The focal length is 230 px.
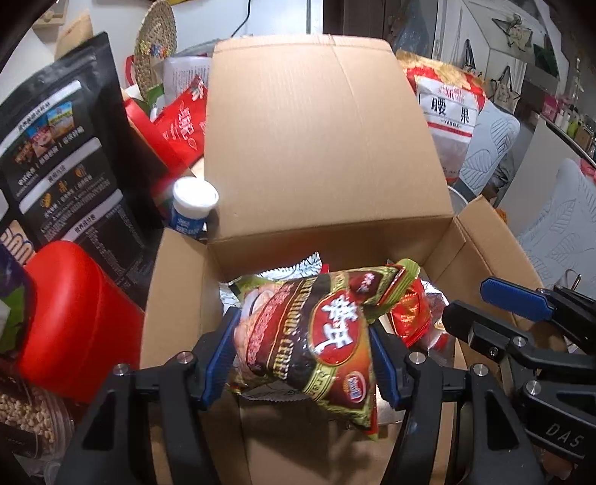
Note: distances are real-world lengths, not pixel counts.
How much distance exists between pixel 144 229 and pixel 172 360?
155 millimetres

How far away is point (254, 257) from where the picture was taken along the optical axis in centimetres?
18.9

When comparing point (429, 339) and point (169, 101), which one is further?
point (169, 101)

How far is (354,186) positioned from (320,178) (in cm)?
2.9

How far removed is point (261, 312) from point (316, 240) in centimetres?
10.7

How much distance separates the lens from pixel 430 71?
0.23 m

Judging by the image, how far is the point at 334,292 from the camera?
85 mm

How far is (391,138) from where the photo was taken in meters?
0.20

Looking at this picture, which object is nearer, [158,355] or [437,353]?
[158,355]

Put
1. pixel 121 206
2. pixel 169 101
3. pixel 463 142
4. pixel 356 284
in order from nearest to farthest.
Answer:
1. pixel 356 284
2. pixel 121 206
3. pixel 463 142
4. pixel 169 101

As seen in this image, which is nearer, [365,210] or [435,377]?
[435,377]

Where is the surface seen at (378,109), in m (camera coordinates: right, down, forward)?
(0.082, -0.136, 0.198)

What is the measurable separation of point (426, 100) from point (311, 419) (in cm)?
39.5

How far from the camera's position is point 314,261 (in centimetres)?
16.4

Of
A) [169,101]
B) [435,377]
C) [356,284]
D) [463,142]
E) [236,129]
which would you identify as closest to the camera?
[435,377]

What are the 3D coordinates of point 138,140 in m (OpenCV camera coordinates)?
(-0.127, -0.083, 0.140)

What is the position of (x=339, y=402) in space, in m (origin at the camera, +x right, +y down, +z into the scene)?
(0.014, 0.054, 0.064)

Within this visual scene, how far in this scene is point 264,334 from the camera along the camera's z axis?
82mm

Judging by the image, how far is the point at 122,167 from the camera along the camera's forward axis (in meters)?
0.14

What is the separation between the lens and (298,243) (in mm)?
188

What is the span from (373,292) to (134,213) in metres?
0.19

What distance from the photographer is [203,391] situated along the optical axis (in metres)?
0.06

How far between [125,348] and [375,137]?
0.26 metres
